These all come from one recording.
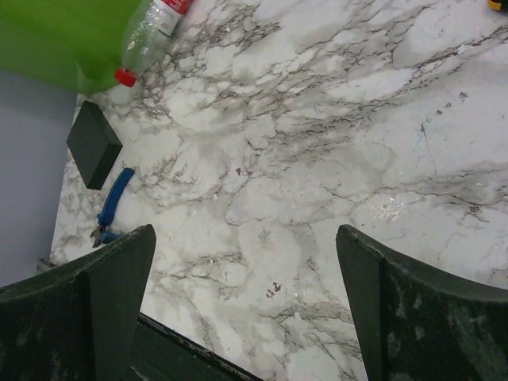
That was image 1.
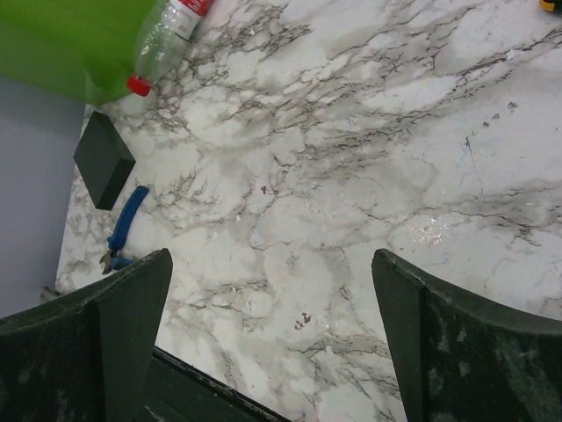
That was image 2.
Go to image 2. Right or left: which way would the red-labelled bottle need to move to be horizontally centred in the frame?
Right
